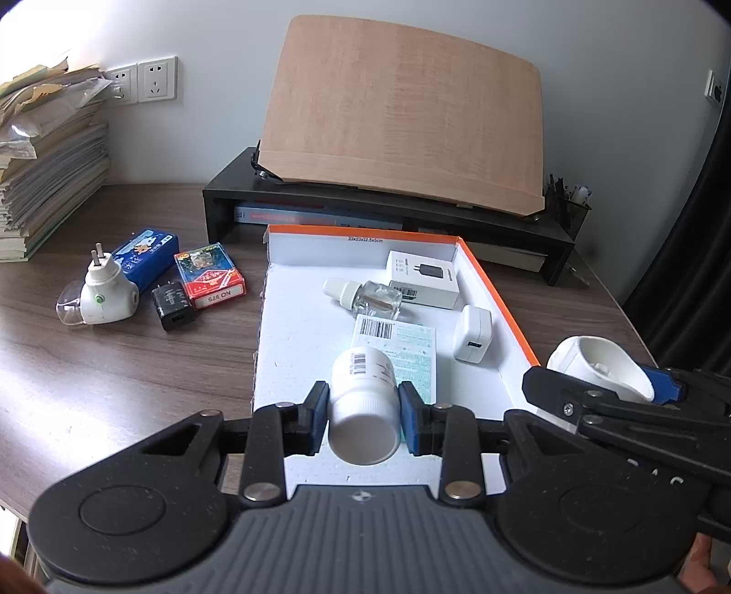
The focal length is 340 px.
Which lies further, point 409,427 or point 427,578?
point 409,427

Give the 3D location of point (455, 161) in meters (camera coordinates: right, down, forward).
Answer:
(0.117, -0.194, 0.402)

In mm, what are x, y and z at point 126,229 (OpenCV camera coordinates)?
(-354, -123, 407)

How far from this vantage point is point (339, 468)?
0.22 m

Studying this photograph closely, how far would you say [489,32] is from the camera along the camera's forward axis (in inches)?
15.09

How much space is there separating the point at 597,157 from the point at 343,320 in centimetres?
60.3

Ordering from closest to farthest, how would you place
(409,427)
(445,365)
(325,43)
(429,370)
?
(409,427) → (429,370) → (445,365) → (325,43)

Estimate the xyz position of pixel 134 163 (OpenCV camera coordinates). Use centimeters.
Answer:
(-45.6, -29.3, 51.6)

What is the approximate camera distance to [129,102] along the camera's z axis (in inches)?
16.90

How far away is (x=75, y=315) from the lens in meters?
0.25

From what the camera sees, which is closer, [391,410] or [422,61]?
[391,410]

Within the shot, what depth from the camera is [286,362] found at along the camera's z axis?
0.927 feet

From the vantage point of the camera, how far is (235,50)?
0.40 meters

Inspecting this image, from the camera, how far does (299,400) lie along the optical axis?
257mm

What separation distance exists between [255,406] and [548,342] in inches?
12.53

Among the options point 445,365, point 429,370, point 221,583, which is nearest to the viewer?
point 221,583

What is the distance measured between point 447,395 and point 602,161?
601 mm

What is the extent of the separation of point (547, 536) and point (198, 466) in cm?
7.2

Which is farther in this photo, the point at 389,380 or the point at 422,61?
the point at 422,61

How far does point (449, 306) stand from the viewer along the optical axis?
36.2 cm

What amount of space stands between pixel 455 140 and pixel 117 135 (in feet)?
2.04

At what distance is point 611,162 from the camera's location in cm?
51.2

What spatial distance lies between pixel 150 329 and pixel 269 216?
0.23m
